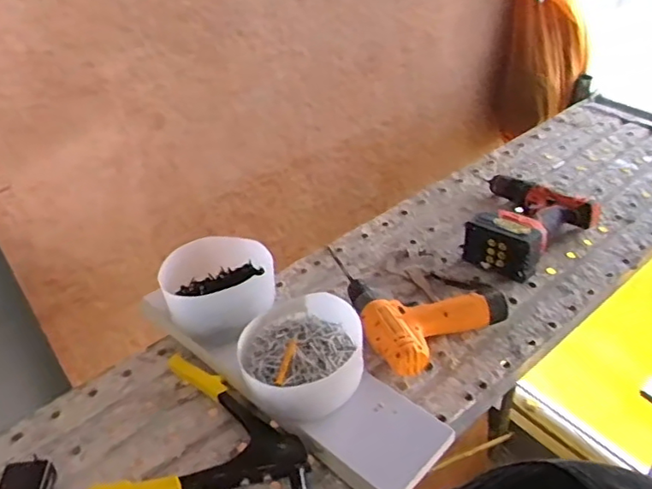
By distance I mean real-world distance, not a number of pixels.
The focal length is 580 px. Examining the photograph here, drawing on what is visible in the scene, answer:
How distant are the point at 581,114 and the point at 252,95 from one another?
2.566ft

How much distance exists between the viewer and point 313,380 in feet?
2.26

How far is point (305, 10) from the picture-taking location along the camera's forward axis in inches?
42.07

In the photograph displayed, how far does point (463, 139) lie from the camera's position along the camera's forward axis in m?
1.53

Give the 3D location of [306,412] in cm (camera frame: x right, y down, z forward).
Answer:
(-2.3, 19.9, 68.5)

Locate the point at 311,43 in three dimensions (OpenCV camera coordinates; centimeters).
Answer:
(-2.7, -38.5, 110.7)

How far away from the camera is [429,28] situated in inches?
50.26

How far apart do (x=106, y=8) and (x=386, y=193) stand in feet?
2.52

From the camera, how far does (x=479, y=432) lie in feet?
7.51

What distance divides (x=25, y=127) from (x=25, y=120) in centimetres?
1.1

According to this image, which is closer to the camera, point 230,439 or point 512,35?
point 230,439

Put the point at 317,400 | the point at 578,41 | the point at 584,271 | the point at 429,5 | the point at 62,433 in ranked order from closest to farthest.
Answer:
the point at 317,400
the point at 62,433
the point at 584,271
the point at 429,5
the point at 578,41

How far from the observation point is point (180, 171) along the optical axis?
40.01 inches

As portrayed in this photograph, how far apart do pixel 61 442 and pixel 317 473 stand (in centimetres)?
33.4

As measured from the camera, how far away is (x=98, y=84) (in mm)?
852

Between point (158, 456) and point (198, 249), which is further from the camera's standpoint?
point (198, 249)

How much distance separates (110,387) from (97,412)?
0.04 meters

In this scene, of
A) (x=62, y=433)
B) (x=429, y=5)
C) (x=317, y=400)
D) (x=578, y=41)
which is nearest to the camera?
(x=317, y=400)

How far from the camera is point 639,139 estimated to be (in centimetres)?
119.6

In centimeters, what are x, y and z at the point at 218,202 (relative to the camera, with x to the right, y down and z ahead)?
(-20.0, -7.9, 108.0)

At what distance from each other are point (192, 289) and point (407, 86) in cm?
72.1

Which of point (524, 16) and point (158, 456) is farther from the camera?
point (524, 16)

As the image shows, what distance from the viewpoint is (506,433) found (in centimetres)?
227.1
